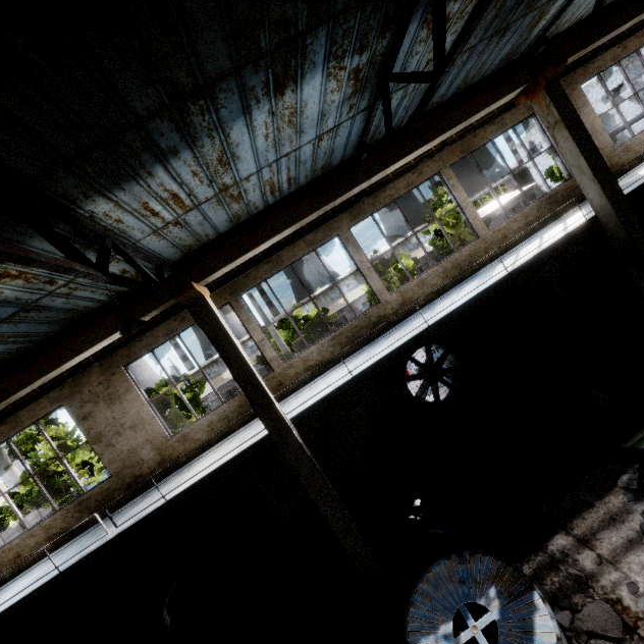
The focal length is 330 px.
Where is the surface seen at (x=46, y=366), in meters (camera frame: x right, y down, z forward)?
(-5.74, 0.93, 6.82)

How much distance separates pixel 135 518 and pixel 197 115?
8.78 meters

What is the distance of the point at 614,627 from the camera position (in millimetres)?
4523

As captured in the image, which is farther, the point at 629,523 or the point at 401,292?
the point at 401,292

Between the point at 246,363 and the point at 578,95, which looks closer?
the point at 246,363

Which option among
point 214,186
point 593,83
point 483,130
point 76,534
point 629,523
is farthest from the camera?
point 593,83

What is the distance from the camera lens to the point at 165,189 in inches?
257

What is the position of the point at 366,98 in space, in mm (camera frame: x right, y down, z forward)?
(1075, -5386, 7836)

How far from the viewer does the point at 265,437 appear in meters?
7.80

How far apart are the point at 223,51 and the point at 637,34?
52.4 feet

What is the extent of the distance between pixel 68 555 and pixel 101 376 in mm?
4532

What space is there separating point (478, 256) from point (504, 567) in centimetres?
883

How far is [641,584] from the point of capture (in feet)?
15.6

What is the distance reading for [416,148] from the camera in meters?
7.62

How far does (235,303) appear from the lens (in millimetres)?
10205

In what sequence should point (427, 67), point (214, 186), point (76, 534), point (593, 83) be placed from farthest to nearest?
point (593, 83), point (76, 534), point (427, 67), point (214, 186)

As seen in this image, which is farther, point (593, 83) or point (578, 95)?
point (593, 83)

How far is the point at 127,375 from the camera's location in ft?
32.5

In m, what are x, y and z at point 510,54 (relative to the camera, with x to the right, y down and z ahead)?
(6.12, -8.69, 10.54)

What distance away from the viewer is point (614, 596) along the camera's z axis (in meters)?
4.81

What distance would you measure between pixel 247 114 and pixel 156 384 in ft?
84.6

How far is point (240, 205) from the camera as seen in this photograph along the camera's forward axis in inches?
361

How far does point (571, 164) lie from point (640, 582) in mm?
8859
